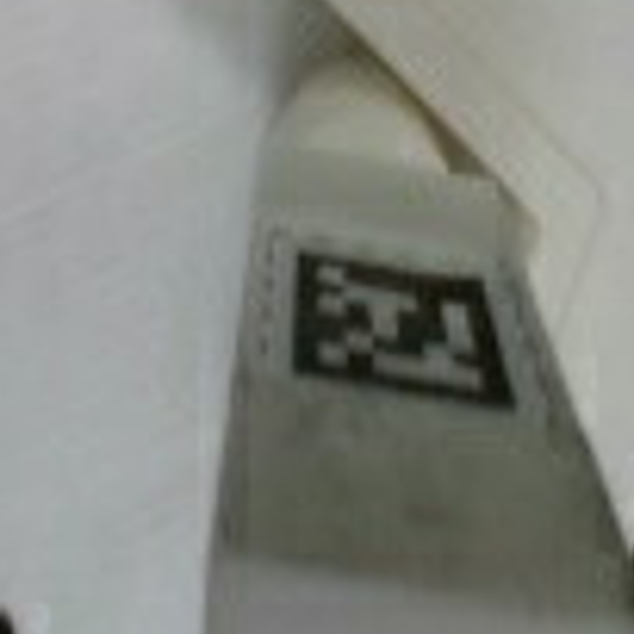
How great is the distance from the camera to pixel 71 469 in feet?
0.559

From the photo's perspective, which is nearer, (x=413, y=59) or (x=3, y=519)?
(x=413, y=59)

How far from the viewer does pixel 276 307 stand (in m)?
0.093

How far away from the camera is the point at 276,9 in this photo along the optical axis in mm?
158

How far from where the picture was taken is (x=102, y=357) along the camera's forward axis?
16.7 cm

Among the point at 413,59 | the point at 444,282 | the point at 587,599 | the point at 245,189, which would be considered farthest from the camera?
the point at 245,189

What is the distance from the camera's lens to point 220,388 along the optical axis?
0.169 m

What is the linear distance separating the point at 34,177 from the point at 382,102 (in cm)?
5.9

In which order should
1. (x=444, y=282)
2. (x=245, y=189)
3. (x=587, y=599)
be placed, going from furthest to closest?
1. (x=245, y=189)
2. (x=444, y=282)
3. (x=587, y=599)

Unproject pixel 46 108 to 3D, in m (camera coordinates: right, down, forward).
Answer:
(-0.043, -0.019, 0.159)

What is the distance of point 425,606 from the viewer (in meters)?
0.065

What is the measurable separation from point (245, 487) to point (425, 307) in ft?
0.102

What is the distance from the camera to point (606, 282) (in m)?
0.140

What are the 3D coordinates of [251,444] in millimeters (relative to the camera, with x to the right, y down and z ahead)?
(-5, 5, 75)

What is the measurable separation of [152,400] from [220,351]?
13 mm

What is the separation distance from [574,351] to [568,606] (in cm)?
7.8

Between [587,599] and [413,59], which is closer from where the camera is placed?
[587,599]

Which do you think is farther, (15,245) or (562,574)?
(15,245)

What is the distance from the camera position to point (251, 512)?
0.226ft

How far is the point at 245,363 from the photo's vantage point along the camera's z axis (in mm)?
84

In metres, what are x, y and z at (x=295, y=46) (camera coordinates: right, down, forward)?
(-0.004, -0.025, 0.159)

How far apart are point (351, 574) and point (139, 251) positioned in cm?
10.5
